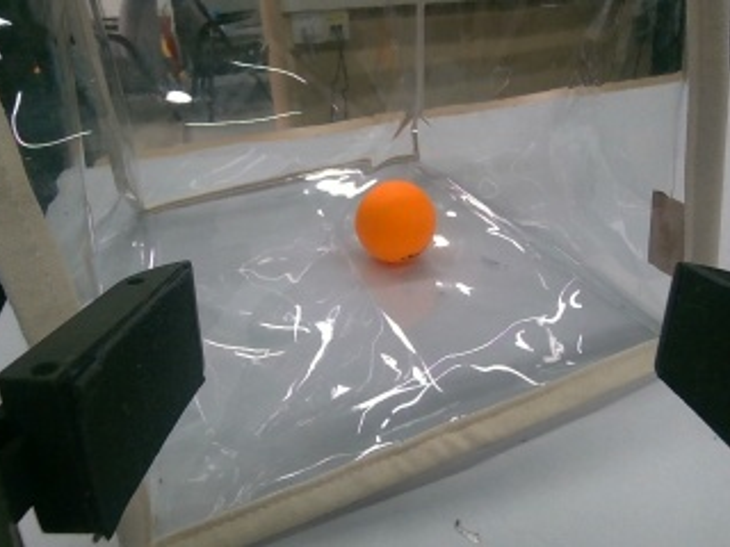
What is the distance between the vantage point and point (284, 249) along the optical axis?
27.4cm

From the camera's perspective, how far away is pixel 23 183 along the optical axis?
0.330ft

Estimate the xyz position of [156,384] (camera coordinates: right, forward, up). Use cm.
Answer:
(-3.3, 7.8, -1.7)

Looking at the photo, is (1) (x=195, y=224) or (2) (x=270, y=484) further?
(1) (x=195, y=224)

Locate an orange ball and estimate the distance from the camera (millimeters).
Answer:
[395,222], 240 millimeters

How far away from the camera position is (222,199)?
1.087ft

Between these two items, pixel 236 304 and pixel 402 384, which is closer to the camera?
pixel 402 384

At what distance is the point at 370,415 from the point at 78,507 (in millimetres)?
121

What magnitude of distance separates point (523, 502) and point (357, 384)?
7.1 centimetres

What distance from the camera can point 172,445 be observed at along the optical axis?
0.17 meters

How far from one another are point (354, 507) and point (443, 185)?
9.30 inches

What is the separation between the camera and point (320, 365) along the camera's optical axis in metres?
0.20

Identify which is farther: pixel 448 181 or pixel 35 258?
pixel 448 181

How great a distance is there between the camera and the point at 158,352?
79 millimetres

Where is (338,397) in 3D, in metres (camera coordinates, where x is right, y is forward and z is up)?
(-0.010, 0.183, -0.046)

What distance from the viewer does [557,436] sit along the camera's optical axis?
6.36 inches

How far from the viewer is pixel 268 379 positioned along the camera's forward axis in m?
0.19

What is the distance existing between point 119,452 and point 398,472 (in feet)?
0.33
